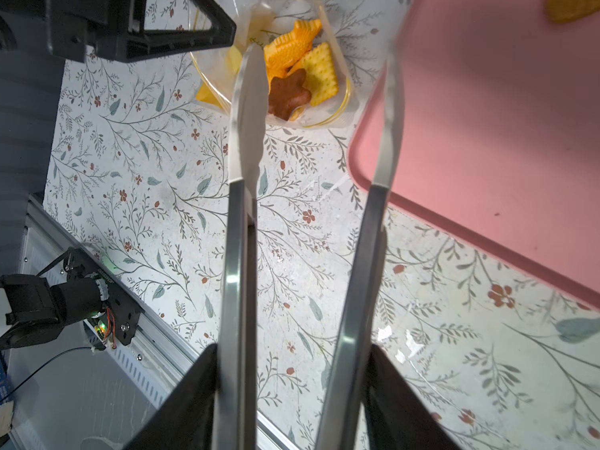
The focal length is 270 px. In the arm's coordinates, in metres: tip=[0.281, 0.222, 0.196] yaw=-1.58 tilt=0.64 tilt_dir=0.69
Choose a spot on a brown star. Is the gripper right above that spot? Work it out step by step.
Brown star: pixel (289, 93)
Spot straight below the gripper: (298, 360)
Error right in the image ≈ -0.073 m
Error up in the image ≈ 0.150 m
Image right, in the arm's axes = (cos(yaw), sin(yaw)) = (cos(-1.58), sin(-1.58)) = (-0.009, -1.000)
Image up, in the arm's axes = (-sin(yaw), cos(yaw)) = (1.000, -0.009)
Move = error right × image right + error up × image up = -0.073 × (-0.009, -1.000) + 0.150 × (1.000, -0.009) = (0.151, 0.072) m
Target = tip + move = (0.281, 0.222) + (0.151, 0.072) = (0.432, 0.294) m
Length of the move = √(0.151² + 0.072²) = 0.167 m
Lined up (within 0.02 m)? 0.167 ≥ 0.02, so no
